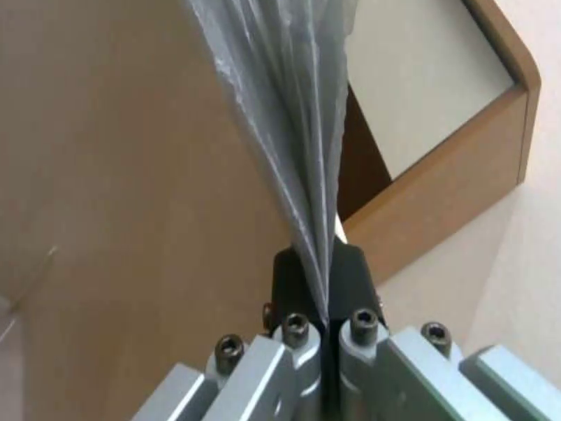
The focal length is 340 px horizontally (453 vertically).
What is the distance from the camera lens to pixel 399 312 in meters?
0.681

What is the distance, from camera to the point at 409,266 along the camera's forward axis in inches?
27.06

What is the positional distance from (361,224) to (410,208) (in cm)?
8.4

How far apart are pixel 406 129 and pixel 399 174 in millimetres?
41

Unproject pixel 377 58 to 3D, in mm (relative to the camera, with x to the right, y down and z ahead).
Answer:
(125, -147, 433)

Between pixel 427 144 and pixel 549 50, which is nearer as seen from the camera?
pixel 427 144

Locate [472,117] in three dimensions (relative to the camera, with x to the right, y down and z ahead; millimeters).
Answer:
(209, -76, 362)

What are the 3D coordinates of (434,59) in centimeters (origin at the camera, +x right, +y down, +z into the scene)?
(18.0, -13.3, 39.0)

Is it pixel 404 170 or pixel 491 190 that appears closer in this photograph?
pixel 404 170

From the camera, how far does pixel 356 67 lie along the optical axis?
44.9 centimetres

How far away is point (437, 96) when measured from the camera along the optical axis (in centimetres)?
38.3

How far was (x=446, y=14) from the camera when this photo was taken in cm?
38.6

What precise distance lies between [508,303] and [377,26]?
0.432m

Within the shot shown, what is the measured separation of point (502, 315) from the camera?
1.917 feet

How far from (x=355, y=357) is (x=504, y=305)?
631 mm

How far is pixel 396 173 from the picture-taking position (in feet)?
1.318

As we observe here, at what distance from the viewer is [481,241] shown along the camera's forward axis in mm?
621

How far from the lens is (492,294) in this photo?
1.960ft

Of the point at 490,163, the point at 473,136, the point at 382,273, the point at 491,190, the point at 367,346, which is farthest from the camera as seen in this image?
the point at 382,273

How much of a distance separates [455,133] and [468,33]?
0.085 meters

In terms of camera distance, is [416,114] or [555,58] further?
[555,58]

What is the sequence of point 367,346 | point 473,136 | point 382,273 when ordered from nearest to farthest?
1. point 367,346
2. point 473,136
3. point 382,273

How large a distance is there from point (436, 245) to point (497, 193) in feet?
0.442
